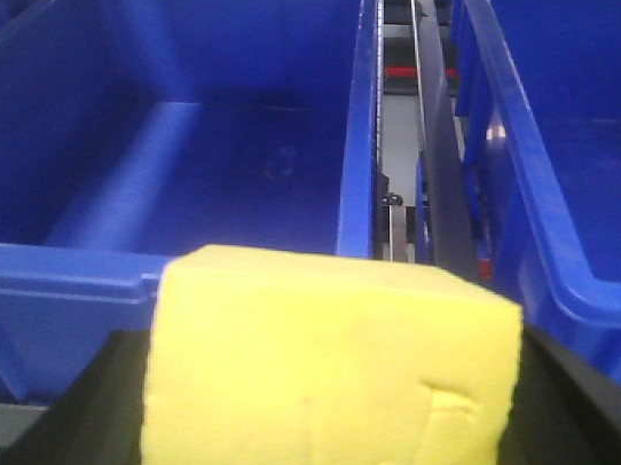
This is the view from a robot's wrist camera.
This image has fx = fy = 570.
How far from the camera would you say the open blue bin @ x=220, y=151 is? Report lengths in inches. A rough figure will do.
It's roughly 26 in from the lens.
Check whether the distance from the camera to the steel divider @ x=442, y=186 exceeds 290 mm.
yes
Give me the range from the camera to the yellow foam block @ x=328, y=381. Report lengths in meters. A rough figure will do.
Around 0.08 m.
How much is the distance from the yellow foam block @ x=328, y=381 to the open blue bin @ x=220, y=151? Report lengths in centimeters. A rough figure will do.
Roughly 61 cm.
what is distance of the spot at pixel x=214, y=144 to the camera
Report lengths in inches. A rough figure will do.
The spot at pixel x=214, y=144 sits about 27 in away.
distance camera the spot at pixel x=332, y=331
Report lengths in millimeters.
About 79 mm from the camera.
